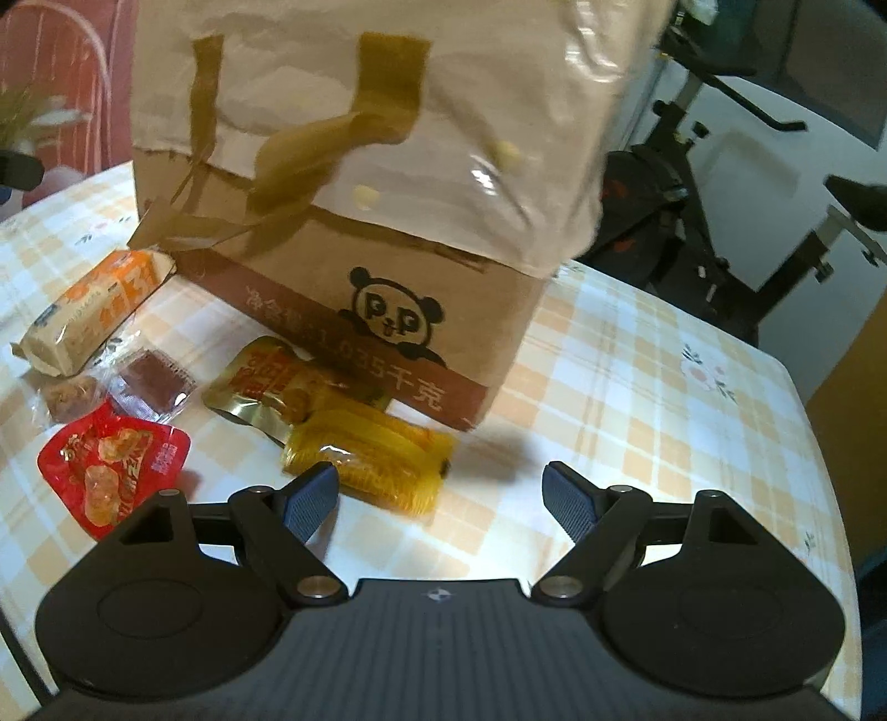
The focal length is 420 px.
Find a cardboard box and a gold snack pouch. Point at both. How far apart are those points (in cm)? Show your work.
Cardboard box: pixel (423, 319), depth ~ 17.1 cm
Gold snack pouch: pixel (383, 456), depth ~ 17.0 cm
Difference in the image plane ~ 6.0 cm
Depth difference = 17.1 - 17.0 = 0.1 cm
Distance = sqrt(difference in the image plane**2 + depth difference**2) = sqrt(6.0**2 + 0.1**2) = 6.0 cm
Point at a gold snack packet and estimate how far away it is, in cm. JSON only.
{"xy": [269, 389], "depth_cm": 19.0}
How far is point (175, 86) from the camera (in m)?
0.155
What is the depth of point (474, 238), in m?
0.138
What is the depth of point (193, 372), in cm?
19.3
